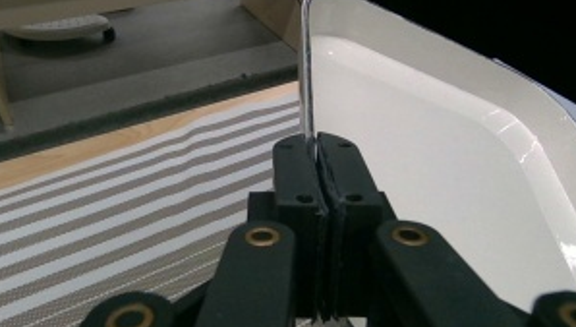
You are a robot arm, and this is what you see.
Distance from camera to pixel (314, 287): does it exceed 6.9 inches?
No.

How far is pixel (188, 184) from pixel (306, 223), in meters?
0.324

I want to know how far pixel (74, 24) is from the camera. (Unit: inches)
63.9

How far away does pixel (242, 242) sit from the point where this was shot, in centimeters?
6.9

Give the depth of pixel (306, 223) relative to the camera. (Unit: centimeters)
7.8

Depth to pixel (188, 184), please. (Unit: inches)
15.3

